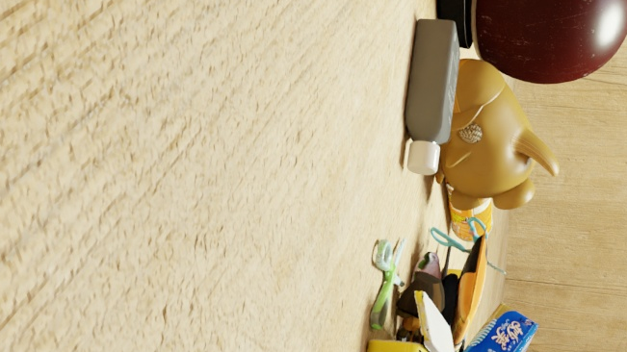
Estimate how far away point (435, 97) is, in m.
1.031
